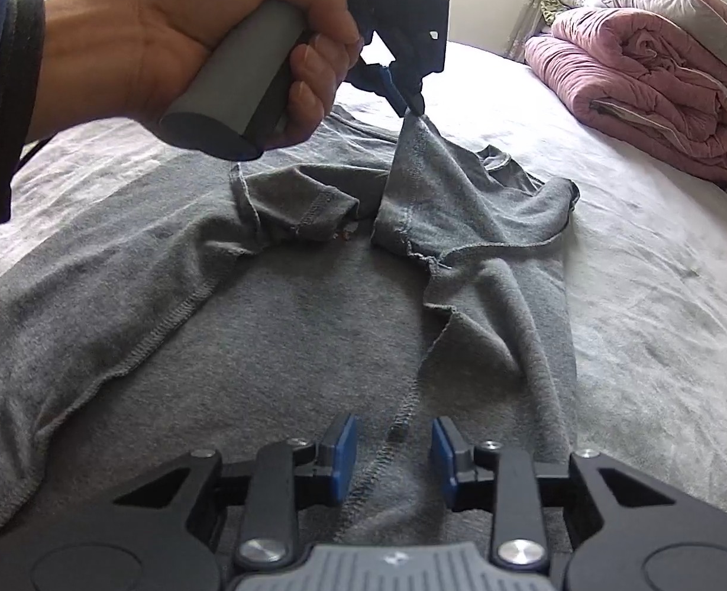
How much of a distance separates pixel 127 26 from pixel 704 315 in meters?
0.450

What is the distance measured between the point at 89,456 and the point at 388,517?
11.2 cm

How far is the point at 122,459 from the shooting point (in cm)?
13.4

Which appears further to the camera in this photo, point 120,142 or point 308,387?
point 120,142

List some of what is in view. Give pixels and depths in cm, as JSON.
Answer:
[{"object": "rolled pink quilt", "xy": [650, 84], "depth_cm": 71.9}, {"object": "bed", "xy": [655, 293], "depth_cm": 31.2}, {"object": "grey T-shirt", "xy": [294, 304], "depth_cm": 21.2}]

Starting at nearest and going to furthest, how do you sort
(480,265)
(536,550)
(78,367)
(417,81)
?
(536,550) < (78,367) < (480,265) < (417,81)

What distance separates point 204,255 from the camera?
0.709 ft

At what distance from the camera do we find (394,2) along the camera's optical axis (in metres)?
0.198

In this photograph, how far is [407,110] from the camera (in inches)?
12.07

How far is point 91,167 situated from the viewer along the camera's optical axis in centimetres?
27.6

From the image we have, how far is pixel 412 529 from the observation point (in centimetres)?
13.8

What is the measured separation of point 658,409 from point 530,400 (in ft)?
0.325

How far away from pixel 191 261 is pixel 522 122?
576mm

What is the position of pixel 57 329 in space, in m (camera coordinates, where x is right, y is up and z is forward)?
(-0.137, -0.013, 0.161)

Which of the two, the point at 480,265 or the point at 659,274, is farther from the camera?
the point at 659,274

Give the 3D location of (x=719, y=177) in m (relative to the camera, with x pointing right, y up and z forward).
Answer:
(0.833, 0.296, 0.762)

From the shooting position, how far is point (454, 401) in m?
0.183

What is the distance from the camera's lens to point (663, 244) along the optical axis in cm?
39.4
